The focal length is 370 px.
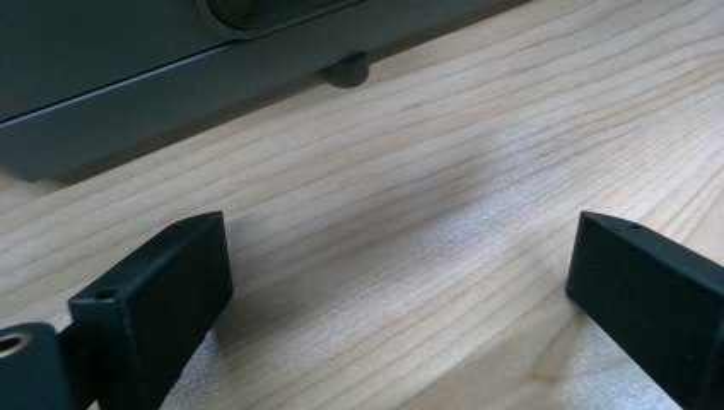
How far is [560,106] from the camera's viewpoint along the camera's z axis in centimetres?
16.6

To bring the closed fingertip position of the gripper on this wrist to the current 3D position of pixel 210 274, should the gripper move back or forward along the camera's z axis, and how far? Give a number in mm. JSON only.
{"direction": "back", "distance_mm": 28}

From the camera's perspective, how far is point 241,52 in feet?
0.41

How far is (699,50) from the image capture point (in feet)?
0.61

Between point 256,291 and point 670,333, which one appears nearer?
point 670,333

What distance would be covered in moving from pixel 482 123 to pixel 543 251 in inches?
2.38

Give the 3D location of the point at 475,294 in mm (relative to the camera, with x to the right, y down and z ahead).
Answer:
(38, 30, 125)

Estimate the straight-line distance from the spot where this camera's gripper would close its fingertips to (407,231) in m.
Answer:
0.02

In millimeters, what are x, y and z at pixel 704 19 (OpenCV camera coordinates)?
(182, -99, 197)

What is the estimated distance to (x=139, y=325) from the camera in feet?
0.20

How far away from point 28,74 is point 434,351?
0.14 metres

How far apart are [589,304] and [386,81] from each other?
12.4cm

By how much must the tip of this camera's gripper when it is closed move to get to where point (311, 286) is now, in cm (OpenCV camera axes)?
(-2.7, 2.0, 1.3)

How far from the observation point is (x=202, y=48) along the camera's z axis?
0.389ft

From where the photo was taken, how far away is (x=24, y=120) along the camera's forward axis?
0.11 m

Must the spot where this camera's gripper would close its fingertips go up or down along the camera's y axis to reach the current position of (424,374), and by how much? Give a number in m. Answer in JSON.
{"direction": "down", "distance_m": 0.045}

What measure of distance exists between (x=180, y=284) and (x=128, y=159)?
0.10 metres

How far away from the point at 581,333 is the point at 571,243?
3.2 cm

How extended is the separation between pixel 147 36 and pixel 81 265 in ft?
0.27

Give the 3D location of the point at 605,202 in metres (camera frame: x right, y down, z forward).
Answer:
(0.094, -0.001, 0.143)

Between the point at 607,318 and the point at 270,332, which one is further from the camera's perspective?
the point at 270,332

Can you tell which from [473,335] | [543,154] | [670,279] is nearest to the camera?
[670,279]

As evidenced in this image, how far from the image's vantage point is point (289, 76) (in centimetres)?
14.8

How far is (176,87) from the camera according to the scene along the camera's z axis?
12.6cm

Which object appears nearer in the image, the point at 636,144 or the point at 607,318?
the point at 607,318

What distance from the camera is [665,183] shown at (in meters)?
0.15

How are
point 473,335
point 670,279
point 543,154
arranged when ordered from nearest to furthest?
point 670,279 < point 473,335 < point 543,154
